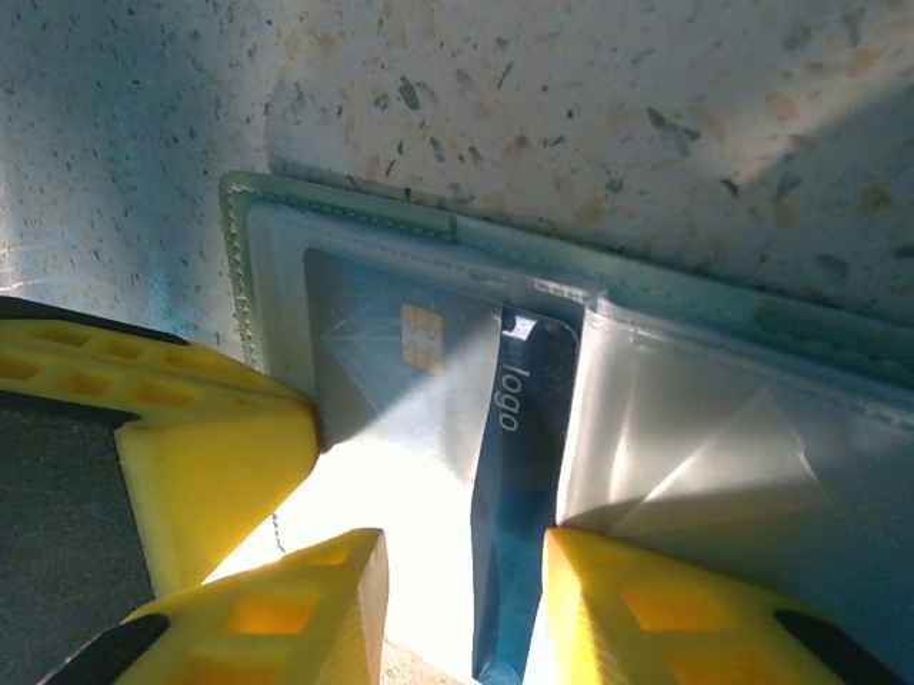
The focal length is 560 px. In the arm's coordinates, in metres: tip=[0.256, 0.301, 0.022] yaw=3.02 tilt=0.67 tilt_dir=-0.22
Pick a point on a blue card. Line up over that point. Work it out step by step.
Blue card: at (521, 457)
Going straight down, the gripper lands at: (492, 532)
Offset right in the picture ≈ 0.005 m
Offset up in the picture ≈ 0.019 m
Picture right, in the arm's axes = (cos(yaw), sin(yaw)) = (cos(3.02), sin(3.02)) = (-0.993, 0.121)
Picture up, in the arm's axes = (-sin(yaw), cos(yaw)) = (-0.121, -0.993)
Move = offset right × picture right + offset up × picture up = 0.005 × (-0.993, 0.121) + 0.019 × (-0.121, -0.993) = (-0.007, -0.018) m
New position = tip + move = (0.256, 0.301) + (-0.007, -0.018) = (0.249, 0.283) m
Length of the move = √((-0.007)² + (-0.018)²) = 0.019 m
Lined up before moving (within 0.02 m)? 0.019 < 0.02, so yes
